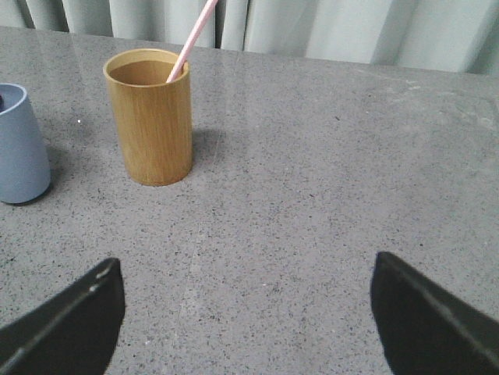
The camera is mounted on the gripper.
(1) Would the fingertips undershoot the blue cup seen at x=25, y=169 if the gripper advanced 10 centimetres?
A: Yes
B: No
Solution: A
(2) To reach the bamboo cup seen at x=151, y=108 in this image, which way should the blue cup seen at x=25, y=169 go vertically?
A: up
B: down
Solution: A
(3) If you use the bamboo cup seen at x=151, y=108 as a reference, is the blue cup seen at x=25, y=169 on the left or the right in the photo?
A: left
B: right
Solution: A
(4) Does forward motion of 17 centimetres put the gripper's fingertips on the far side of the point level with the bamboo cup seen at x=151, y=108?
A: No
B: Yes
Solution: A
